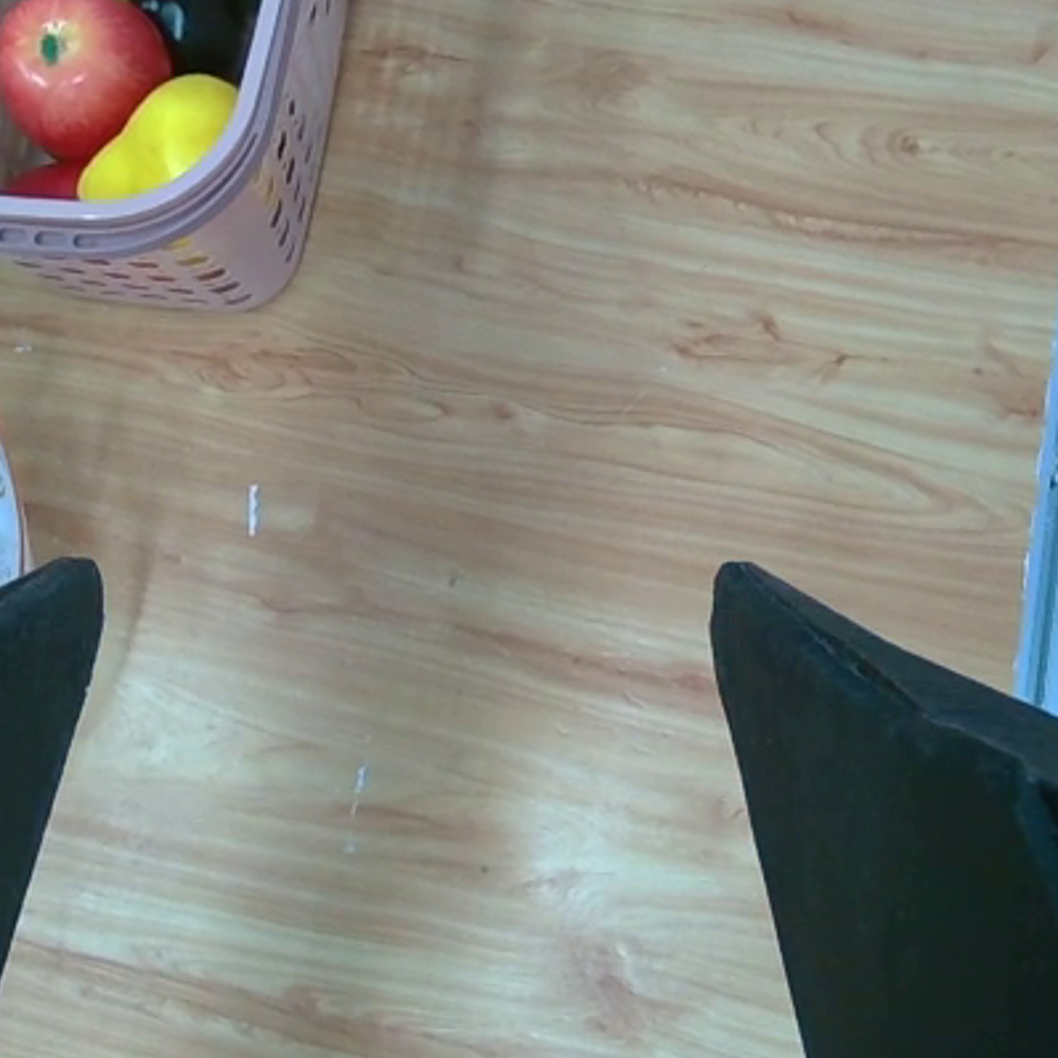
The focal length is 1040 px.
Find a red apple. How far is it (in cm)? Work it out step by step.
Location: (75, 59)
Edges: (13, 121), (131, 3)
Size in pixels = sqrt((131 - 13)^2 + (121 - 3)^2) = 167 px
Real size ≈ 7.6 cm
Distance from the camera = focal length * real size / size in pixels = 1040 * 7.6 / 167 = 47.3 cm
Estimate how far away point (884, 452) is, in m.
0.51
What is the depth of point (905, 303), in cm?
52.2
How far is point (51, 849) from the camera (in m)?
0.50
